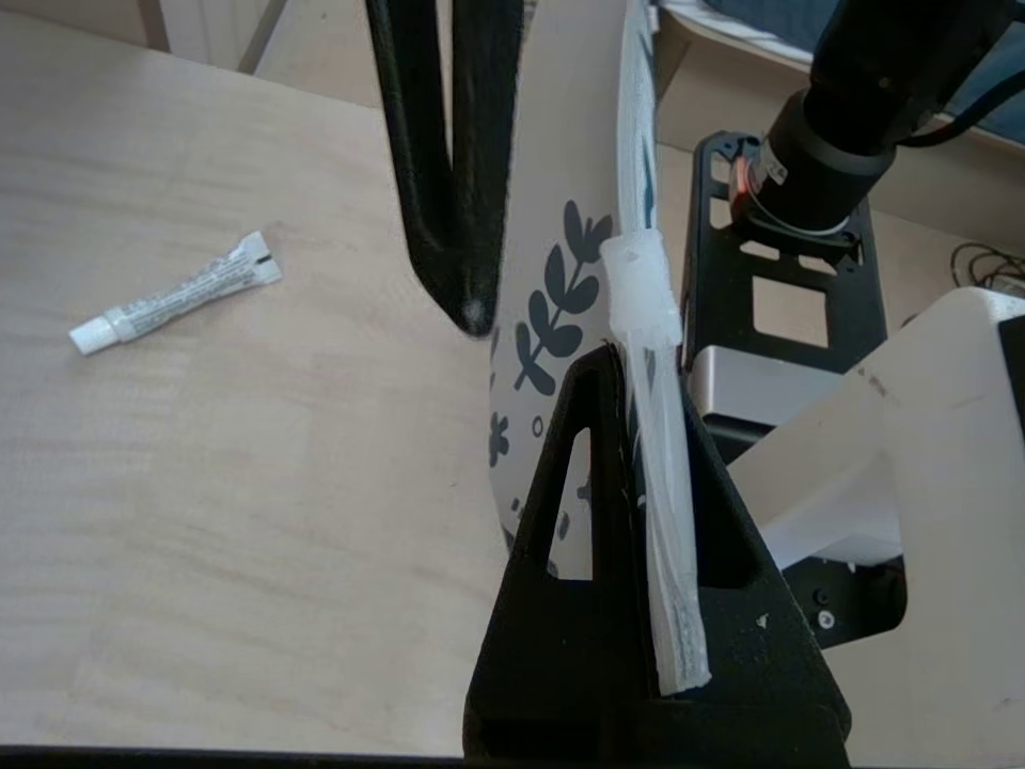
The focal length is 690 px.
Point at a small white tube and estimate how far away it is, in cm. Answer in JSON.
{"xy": [242, 270], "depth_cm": 26.9}
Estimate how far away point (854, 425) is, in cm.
26.4
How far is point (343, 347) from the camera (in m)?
0.27
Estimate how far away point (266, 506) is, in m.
0.24
